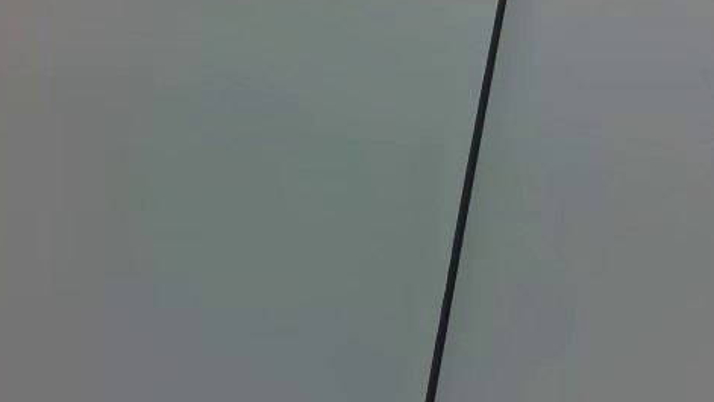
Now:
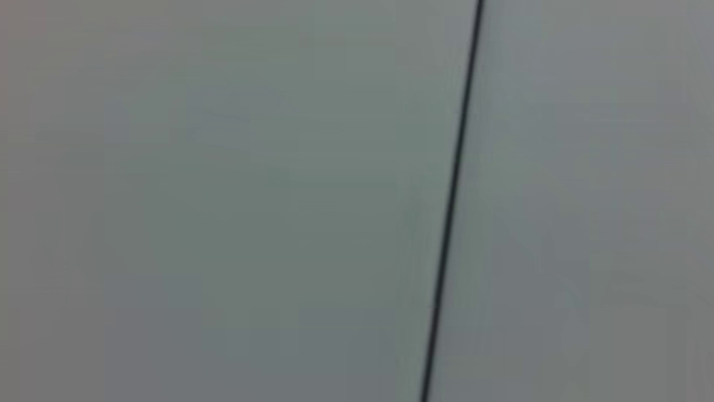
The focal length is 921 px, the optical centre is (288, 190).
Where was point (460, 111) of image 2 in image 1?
[485, 45]
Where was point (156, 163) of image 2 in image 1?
[139, 87]
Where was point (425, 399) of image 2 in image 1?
[429, 365]
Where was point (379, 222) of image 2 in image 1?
[387, 165]
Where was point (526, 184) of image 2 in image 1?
[557, 129]
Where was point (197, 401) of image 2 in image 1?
[172, 355]
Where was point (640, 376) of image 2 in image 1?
[677, 350]
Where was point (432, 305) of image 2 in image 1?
[443, 261]
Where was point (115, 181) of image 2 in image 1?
[92, 106]
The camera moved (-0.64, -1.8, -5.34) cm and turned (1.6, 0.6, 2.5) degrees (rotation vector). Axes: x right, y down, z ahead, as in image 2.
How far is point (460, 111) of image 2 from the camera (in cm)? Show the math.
Same point in image 1: (485, 45)
Lens distortion: small
Corrected for the turn = (485, 45) rotated by (-1.6, -0.6, -2.5) degrees = (468, 63)
Disparity in y = 63 − 111 = -48 px
Pixels from centre = 63 − 190 = -127 px
Depth = (focal length × move down − pixels from centre × move ahead) / disparity = (921 × (-1.8) − (-127) × (-5.34)) / (-48) = (-1657.8 − 678.18) / (-48) = -2335.98 / (-48) = 48.7 cm
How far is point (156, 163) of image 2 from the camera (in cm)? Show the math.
Same point in image 1: (139, 87)
Lens distortion: small
Corrected for the turn = (139, 87) rotated by (-1.6, -0.6, -2.5) degrees = (126, 120)
Disparity in y = 120 − 163 = -43 px
Pixels from centre = 120 − 190 = -70 px
Depth = (focal length × move down − pixels from centre × move ahead) / disparity = (921 × (-1.8) − (-70) × (-5.34)) / (-43) = (-1657.8 − 373.8) / (-43) = -2031.6 / (-43) = 47.2 cm
